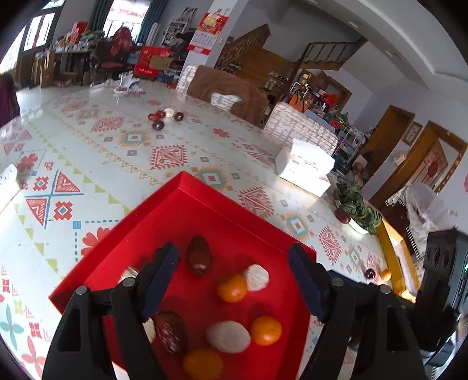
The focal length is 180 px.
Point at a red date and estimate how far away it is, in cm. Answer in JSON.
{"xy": [199, 256], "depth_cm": 17.8}
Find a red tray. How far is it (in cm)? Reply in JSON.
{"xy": [163, 216], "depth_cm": 22.3}
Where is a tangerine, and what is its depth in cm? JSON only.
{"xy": [232, 287], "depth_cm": 16.2}
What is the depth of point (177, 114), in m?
0.42
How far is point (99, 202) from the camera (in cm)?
19.2
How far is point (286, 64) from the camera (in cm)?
326.2
